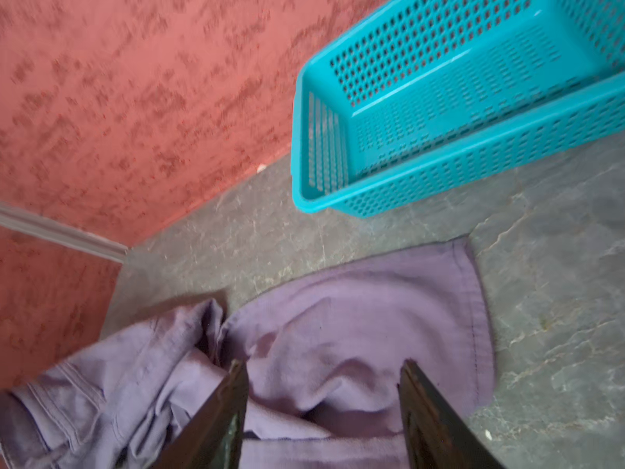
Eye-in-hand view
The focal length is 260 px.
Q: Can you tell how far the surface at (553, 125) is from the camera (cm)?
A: Approximately 21.0 cm.
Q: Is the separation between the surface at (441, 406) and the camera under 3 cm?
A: No.
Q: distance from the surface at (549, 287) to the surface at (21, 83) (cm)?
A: Approximately 74.6 cm.
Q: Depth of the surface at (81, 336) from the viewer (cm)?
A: Approximately 72.8 cm.
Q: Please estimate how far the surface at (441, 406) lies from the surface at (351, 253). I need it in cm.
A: Approximately 29.1 cm.
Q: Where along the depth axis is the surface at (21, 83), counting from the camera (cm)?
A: Approximately 42.4 cm.
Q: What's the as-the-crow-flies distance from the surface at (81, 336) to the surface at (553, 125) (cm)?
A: Approximately 102.9 cm.
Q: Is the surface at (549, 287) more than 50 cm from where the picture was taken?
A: No.
